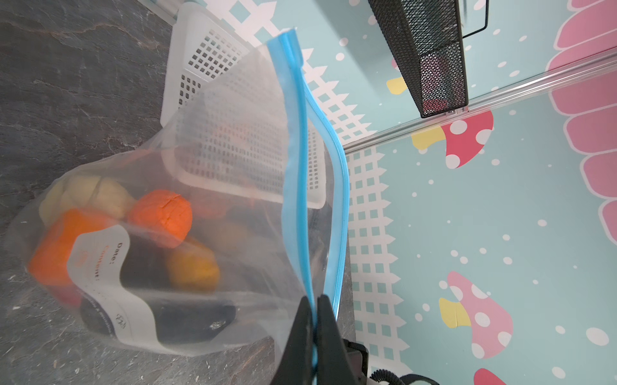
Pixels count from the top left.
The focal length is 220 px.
Does the gap between the lens and the point at (486, 337) exceed 30 cm? -> yes
Under 32 cm from the camera, the point at (545, 132)? -> no
Where along the depth axis is the point at (67, 38), counting from the camera (centimeters)? -> 27.8
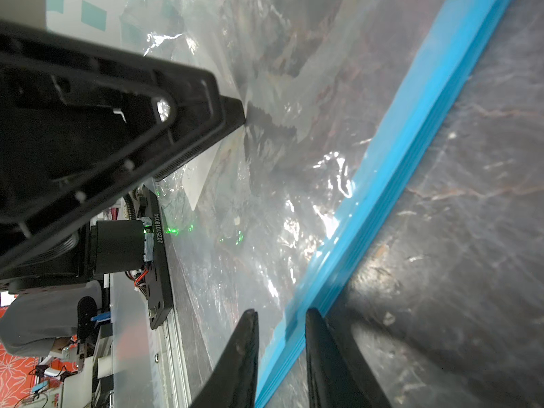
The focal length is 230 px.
Does the gap between the lens and the point at (490, 30) exceed 4.6 cm? -> yes
Under 20 cm from the camera, the point at (73, 21)? -> no
Where along the depth axis is the point at (189, 103), counting from the camera (centimeters)? -> 6.9
